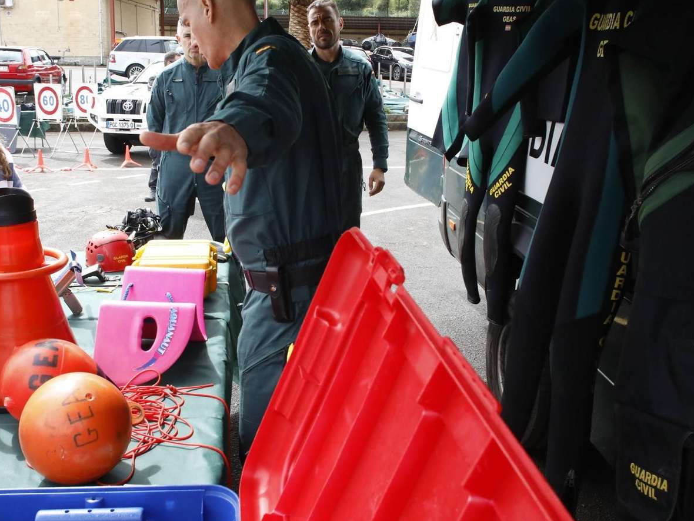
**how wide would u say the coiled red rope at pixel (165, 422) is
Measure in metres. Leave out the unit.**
0.29

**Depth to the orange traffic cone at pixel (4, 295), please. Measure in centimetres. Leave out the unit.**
162

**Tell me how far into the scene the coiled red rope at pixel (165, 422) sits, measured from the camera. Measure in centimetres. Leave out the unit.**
164

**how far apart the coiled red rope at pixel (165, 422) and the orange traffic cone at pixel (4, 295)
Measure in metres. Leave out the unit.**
0.46

